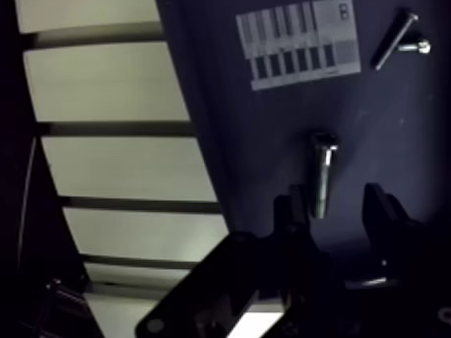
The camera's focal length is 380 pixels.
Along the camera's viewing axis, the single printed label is 15.8 centimetres out.
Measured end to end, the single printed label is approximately 5.1 centimetres.
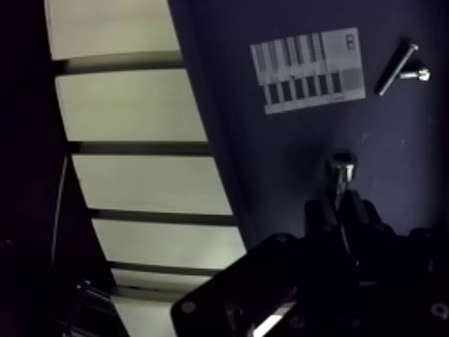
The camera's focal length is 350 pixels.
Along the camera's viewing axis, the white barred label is 15.7 centimetres out.
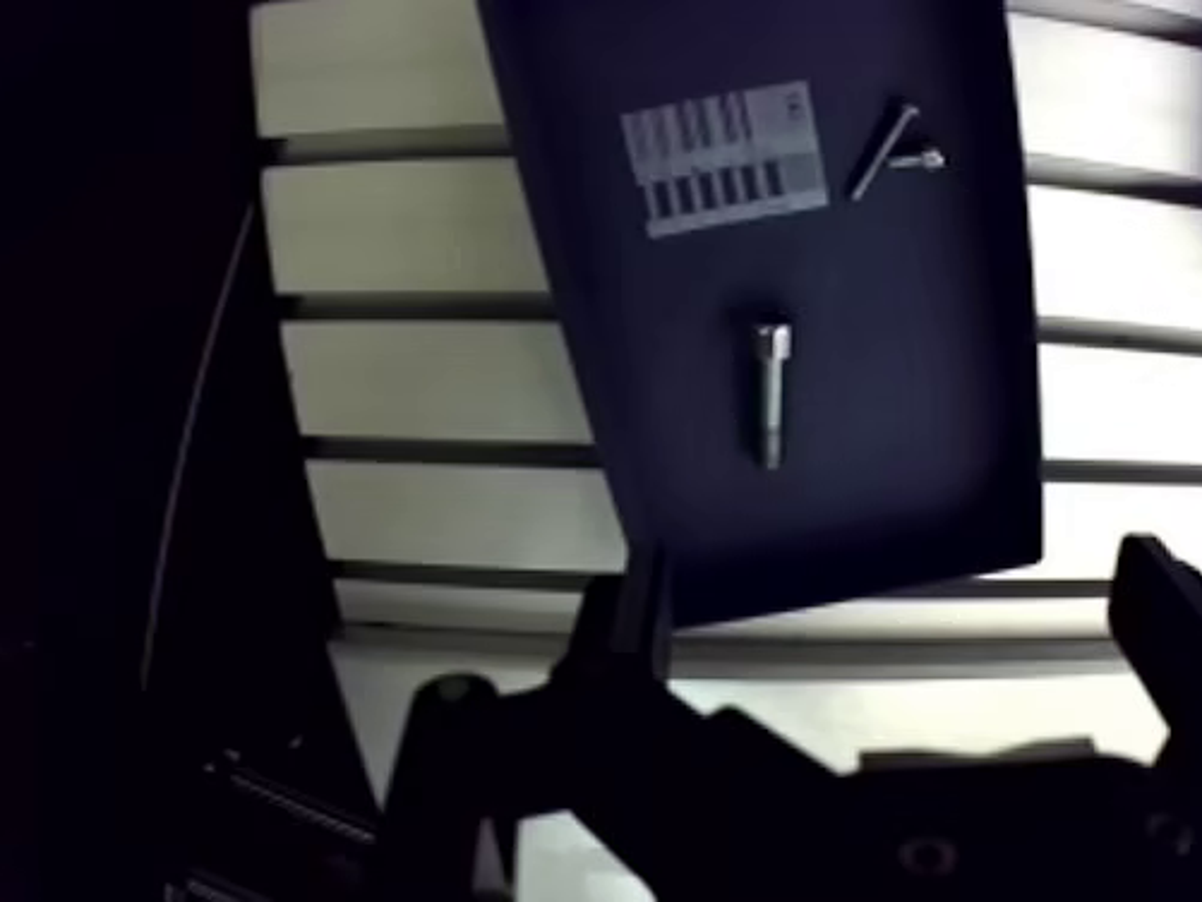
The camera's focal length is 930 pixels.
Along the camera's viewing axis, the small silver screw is 23.5 centimetres out.
